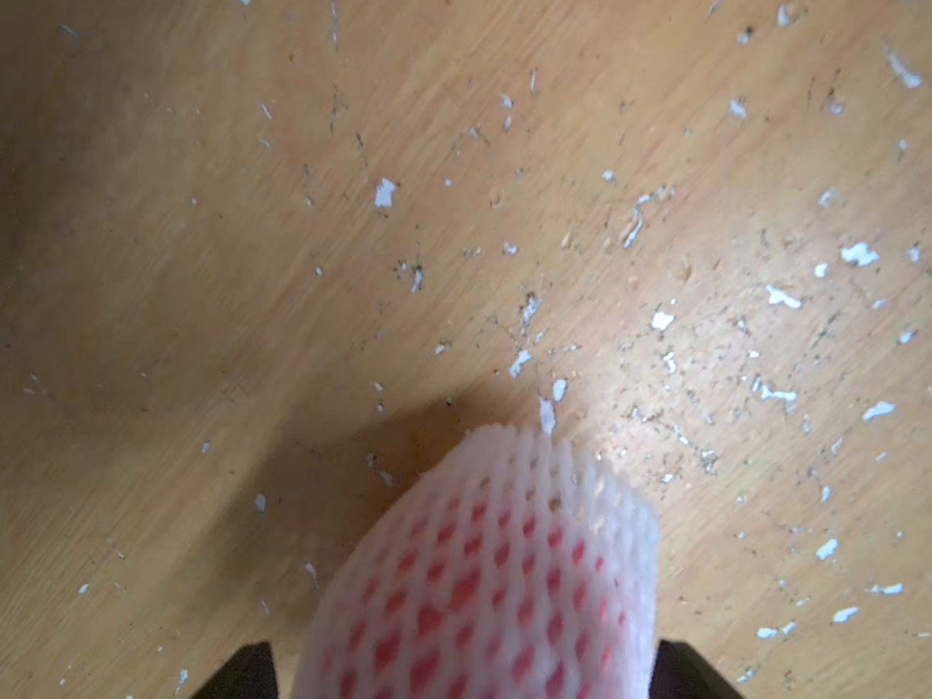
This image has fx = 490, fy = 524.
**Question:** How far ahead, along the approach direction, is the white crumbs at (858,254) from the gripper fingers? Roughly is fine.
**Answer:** approx. 88 millimetres

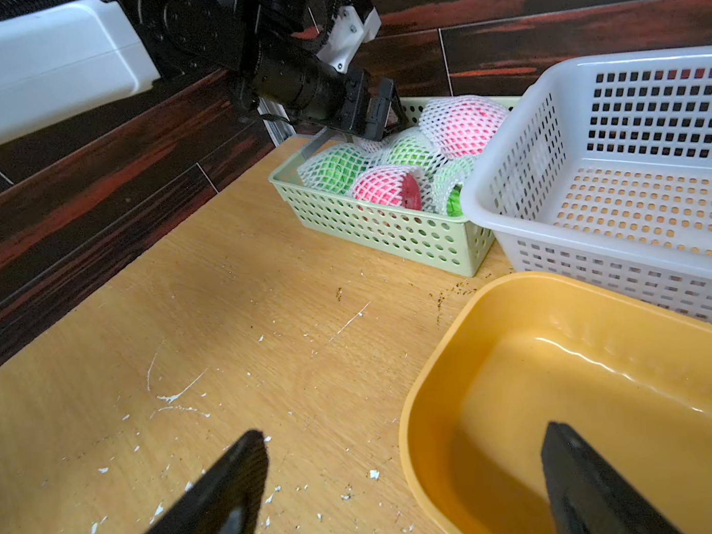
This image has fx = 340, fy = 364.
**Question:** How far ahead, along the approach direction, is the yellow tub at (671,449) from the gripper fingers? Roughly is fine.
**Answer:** approx. 76 millimetres

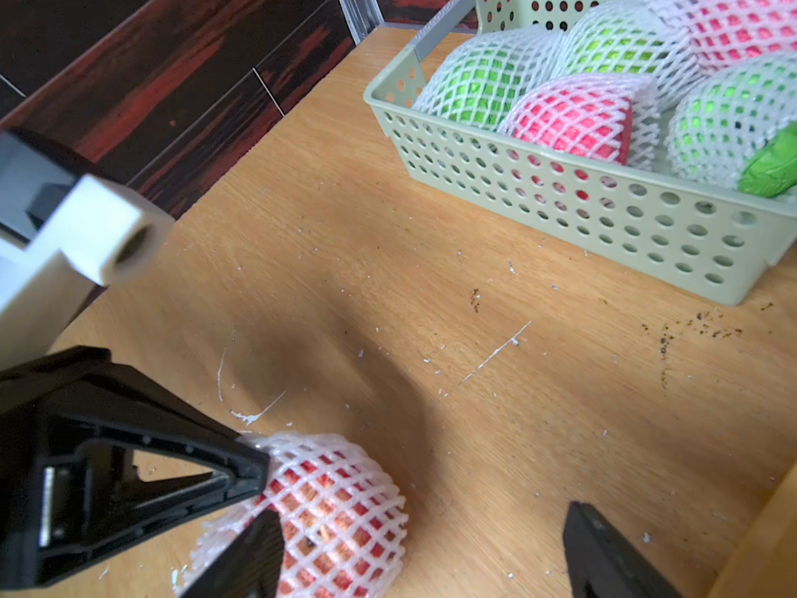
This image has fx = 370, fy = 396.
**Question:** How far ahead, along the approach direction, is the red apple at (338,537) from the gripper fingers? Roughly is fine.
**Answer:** approx. 37 millimetres

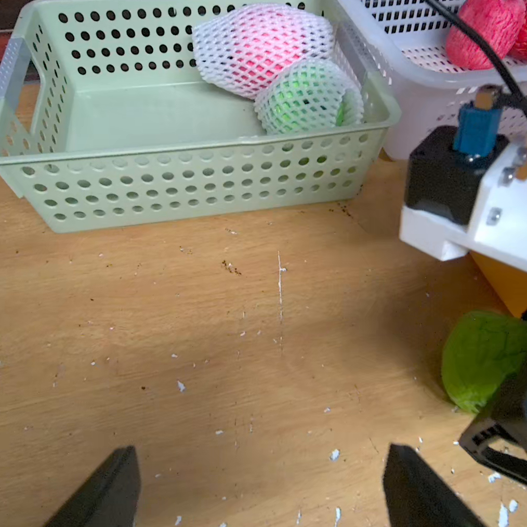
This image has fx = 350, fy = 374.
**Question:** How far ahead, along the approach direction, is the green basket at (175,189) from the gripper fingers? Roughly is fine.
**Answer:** approx. 205 millimetres

